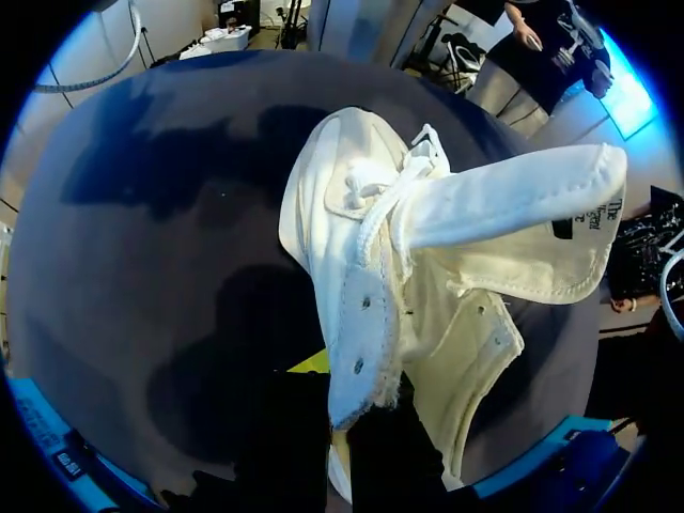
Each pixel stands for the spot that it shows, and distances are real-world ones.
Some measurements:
Between point 156,319 and point 393,114, the distance is 0.337 m.
distance from point 481,115 to point 172,324 is roughly 0.537 m
The z-distance from the camera to point 393,114 is 0.236 m.
Taking depth into account, point 167,354 and point 187,136 are 0.222 m apart.
Between point 481,115 and point 172,324, the one lying at greater depth is point 481,115.
Looking at point 300,74 and point 156,319, the camera sits closer to point 156,319.
In the comparison between point 187,136 and point 167,354, the closer to the camera is point 167,354.
